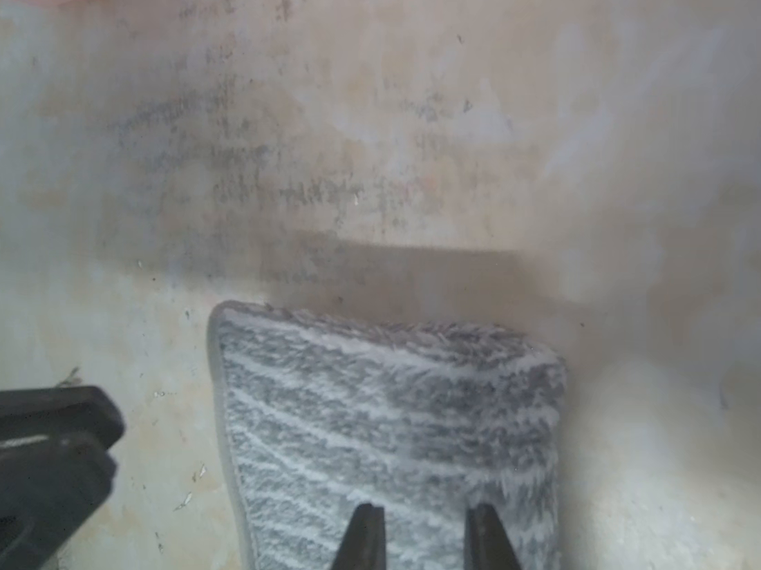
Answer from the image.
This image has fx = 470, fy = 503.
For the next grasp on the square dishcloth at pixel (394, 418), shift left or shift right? left
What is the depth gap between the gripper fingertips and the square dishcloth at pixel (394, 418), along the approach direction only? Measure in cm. 2.3
